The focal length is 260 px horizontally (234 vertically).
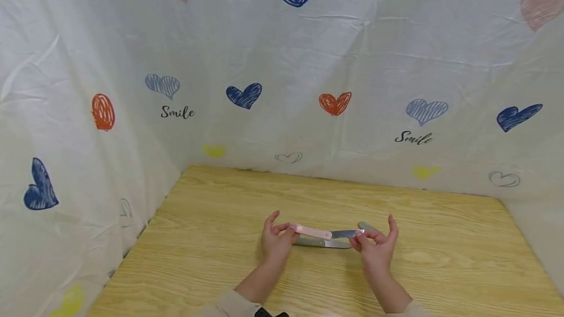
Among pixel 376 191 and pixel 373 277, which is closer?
pixel 373 277

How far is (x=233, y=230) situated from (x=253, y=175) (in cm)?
22.6

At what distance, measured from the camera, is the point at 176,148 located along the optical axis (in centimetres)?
81.6

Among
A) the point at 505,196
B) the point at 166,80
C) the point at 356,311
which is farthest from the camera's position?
the point at 505,196

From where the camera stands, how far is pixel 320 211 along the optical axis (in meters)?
0.75

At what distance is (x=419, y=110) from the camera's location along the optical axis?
0.56 metres

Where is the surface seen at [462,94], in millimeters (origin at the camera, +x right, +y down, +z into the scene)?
(374, -146, 518)

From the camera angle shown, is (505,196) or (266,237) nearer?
(266,237)

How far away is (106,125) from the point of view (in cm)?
55.9

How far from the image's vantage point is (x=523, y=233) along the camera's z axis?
0.71 meters

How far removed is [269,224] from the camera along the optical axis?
0.60 m

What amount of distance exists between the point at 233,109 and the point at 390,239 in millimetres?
499

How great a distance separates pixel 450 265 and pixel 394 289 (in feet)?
0.90

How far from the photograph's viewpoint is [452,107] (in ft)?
1.78

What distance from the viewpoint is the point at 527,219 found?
70.4 cm

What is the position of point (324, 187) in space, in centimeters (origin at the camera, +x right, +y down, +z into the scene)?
(13.6, 10.3, 82.7)

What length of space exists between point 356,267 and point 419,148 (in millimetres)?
370

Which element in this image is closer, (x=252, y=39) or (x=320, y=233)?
(x=252, y=39)

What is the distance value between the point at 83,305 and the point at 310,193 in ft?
1.89

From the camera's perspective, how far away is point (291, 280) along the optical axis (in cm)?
60.0

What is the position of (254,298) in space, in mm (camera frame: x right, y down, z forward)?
(-48, 273, 469)

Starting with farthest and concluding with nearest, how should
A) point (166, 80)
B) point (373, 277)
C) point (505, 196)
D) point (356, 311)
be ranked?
1. point (505, 196)
2. point (166, 80)
3. point (356, 311)
4. point (373, 277)

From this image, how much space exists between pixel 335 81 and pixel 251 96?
0.20 m
